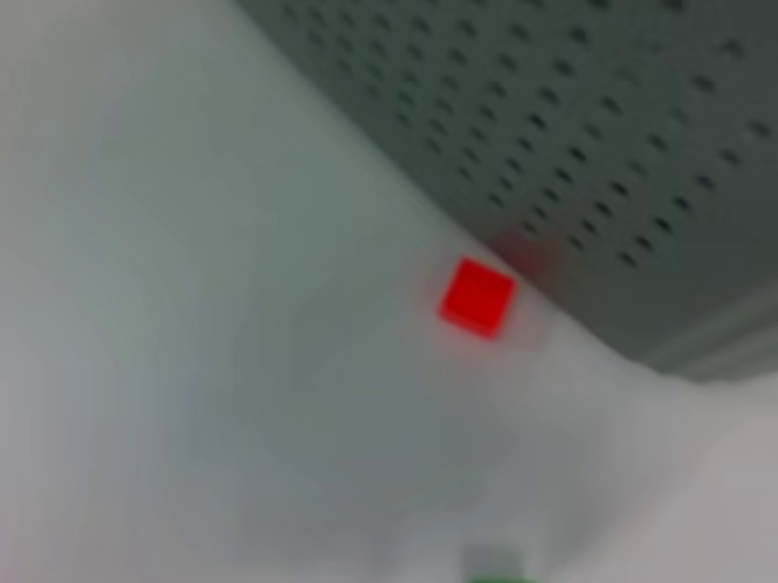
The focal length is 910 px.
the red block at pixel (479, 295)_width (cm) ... 1.7
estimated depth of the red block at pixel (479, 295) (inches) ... 10.1
